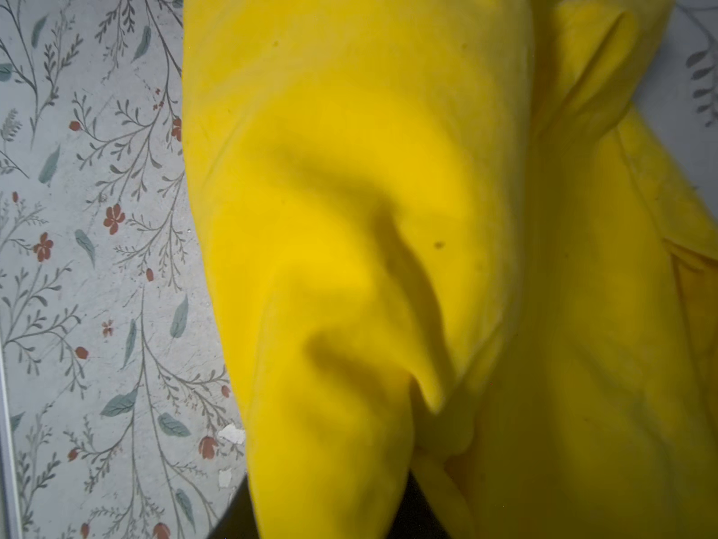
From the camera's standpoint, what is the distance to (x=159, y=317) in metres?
0.19

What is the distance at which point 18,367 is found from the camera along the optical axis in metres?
0.20

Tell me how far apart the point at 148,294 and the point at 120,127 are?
116 millimetres

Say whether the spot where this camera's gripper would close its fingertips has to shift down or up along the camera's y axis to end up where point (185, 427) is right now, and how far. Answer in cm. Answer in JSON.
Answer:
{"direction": "down", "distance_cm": 4.4}

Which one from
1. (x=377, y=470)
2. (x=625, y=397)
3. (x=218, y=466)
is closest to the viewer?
(x=377, y=470)

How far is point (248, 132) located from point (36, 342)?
259 millimetres

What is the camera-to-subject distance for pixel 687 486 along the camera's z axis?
0.431ft

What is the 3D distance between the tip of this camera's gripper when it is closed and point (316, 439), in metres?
0.04

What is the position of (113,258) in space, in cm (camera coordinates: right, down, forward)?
(-17.2, -0.7, 19.6)

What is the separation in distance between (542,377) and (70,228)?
0.30 metres

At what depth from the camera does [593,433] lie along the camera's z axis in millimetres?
135

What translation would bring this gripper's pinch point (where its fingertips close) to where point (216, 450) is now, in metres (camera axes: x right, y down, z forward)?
(-0.079, 0.054, 0.083)

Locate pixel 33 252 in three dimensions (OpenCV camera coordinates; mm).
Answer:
(-246, -12, 206)

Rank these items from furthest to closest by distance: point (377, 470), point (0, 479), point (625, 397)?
point (0, 479), point (625, 397), point (377, 470)

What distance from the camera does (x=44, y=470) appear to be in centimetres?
19.5

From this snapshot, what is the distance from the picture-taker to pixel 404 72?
0.07 metres

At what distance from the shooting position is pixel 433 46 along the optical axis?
0.07 meters

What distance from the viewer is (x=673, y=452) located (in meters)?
0.13

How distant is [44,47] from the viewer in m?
0.22

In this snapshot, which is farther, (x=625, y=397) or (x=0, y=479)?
(x=0, y=479)

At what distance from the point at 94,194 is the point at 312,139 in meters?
0.23

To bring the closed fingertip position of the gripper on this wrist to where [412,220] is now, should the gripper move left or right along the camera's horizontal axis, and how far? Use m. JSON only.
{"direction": "right", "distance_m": 0.019}

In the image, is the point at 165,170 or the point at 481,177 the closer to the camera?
the point at 481,177

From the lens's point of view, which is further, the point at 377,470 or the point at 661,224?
the point at 661,224

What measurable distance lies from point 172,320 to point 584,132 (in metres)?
0.24

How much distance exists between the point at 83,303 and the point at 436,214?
252 millimetres

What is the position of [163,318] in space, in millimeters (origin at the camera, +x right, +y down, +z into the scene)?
(-129, 30, 188)
